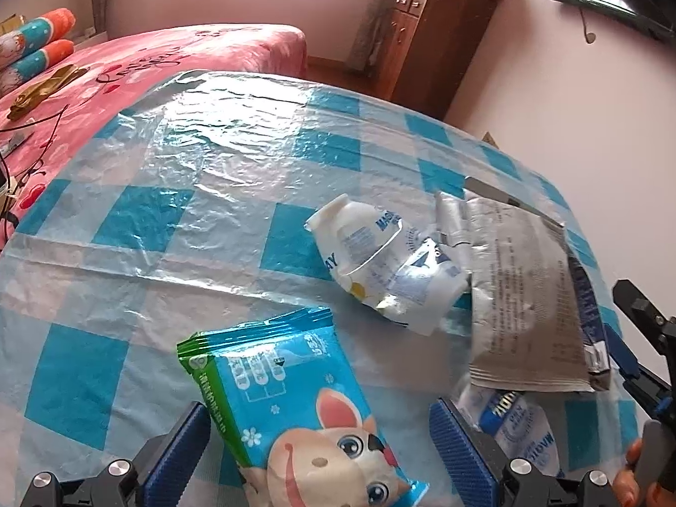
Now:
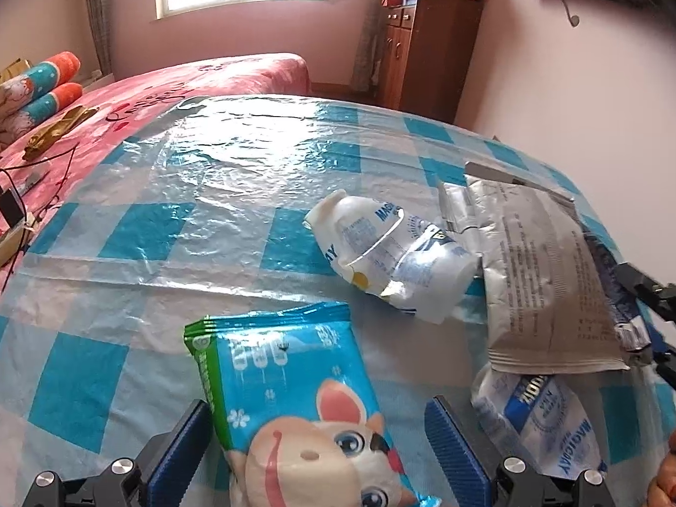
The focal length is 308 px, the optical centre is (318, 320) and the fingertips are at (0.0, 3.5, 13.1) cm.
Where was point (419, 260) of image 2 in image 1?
[415, 276]
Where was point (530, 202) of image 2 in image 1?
[522, 225]
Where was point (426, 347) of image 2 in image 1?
[413, 356]
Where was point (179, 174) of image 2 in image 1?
[176, 156]
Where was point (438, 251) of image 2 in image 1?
[434, 269]
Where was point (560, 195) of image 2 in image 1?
[551, 219]
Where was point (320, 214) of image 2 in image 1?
[323, 218]
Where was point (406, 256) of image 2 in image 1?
[402, 269]
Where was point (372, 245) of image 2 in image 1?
[371, 256]
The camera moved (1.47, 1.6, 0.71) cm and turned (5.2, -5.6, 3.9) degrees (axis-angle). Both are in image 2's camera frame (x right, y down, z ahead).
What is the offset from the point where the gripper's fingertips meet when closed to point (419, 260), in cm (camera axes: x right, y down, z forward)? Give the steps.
Same point in image 1: (415, 276)
Lens distortion: small
With the camera's turn undone = (415, 276) rotated by (-5.2, 5.6, -3.9) degrees = (446, 295)
Shift in y = 295 − 260 = 35 px
Pixels from centre = 295 − 320 = -25 px
Depth = (focal length × move down − pixels from centre × move ahead) ÷ shift = (308 × 1.6 − (-25) × 0.71) ÷ 35 = (492.8 − (-17.75)) ÷ 35 = 510.55 ÷ 35 = 14.6 cm
Right of the camera ≈ 5.0 cm
Down from the camera ≈ -3.0 cm
Offset = (right, down, depth) − fingertips = (5.0, -3.0, 14.6) − (0.0, 3.5, 13.1) = (5.0, -6.5, 1.5) cm
Between the fingers? no
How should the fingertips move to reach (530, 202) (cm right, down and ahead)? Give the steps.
Same point in image 1: (522, 225)
Lens distortion: too large to triangulate
Depth by eye ≈ 14.2 cm
Right of the camera ≈ 12.7 cm
Down from the camera ≈ -7.1 cm
Offset = (right, down, depth) − fingertips = (12.7, -7.1, 14.2) − (0.0, 3.5, 13.1) = (12.7, -10.6, 1.1) cm
Between the fingers? no
